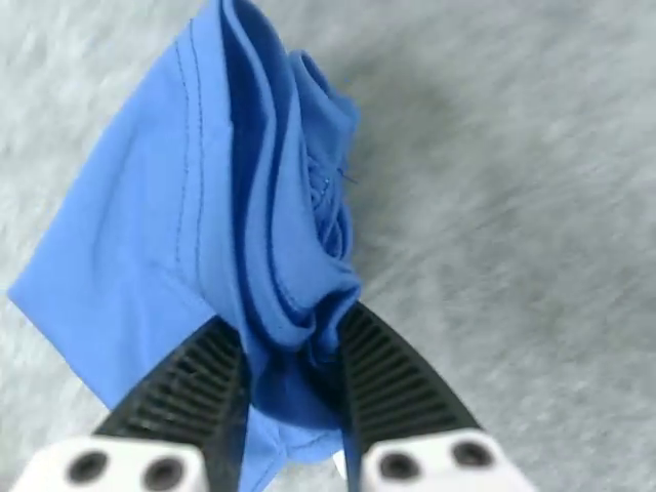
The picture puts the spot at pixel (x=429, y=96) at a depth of 7in.
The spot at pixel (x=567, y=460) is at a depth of 8in.
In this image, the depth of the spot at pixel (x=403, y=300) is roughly 8in.
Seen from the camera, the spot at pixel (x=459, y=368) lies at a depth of 8in.
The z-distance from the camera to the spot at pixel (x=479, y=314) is 7in.
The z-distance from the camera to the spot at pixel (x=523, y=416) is 8in.
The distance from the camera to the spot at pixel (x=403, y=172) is 7in.
